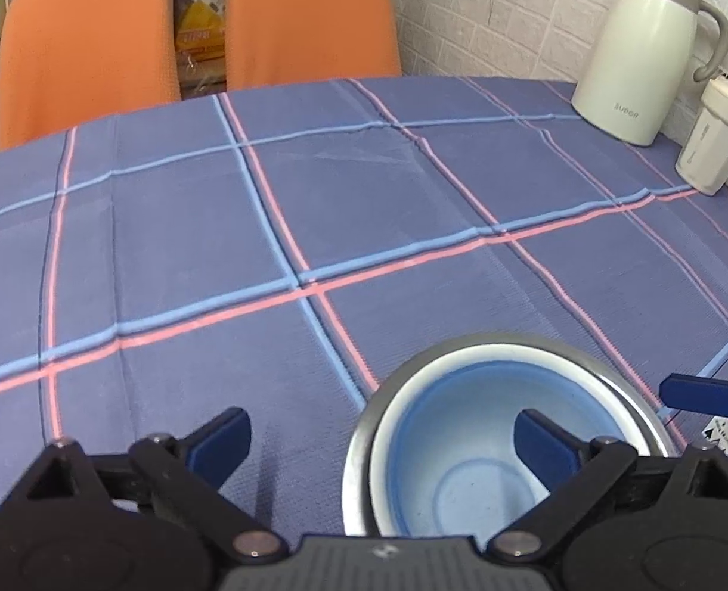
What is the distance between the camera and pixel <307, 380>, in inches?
It's 8.1 inches away.
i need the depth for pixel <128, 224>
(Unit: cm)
The camera is 26.3 centimetres from pixel <128, 224>.
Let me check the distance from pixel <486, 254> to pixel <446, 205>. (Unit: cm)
About 5.2 centimetres, straight-line.
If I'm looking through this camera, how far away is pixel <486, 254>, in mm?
Maybe 283 millimetres.
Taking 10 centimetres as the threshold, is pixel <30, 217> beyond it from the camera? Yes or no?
yes
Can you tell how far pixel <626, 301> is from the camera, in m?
It's about 0.271 metres away.
